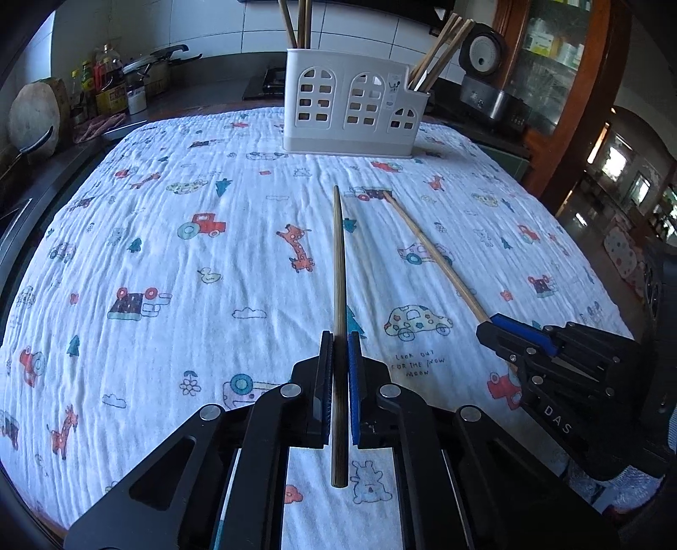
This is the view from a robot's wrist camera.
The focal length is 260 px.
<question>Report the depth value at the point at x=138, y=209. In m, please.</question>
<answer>0.207 m from the camera.</answer>
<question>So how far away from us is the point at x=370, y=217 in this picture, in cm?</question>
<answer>Roughly 23.8 cm from the viewpoint.</answer>
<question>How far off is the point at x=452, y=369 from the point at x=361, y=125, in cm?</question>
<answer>About 29.8 cm apart.</answer>
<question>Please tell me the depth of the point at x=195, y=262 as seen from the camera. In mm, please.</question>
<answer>Estimated at 177 mm.</answer>
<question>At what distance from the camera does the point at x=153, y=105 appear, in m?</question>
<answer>The camera is 0.542 m from the point at x=153, y=105.</answer>
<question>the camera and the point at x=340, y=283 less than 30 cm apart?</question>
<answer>Yes</answer>
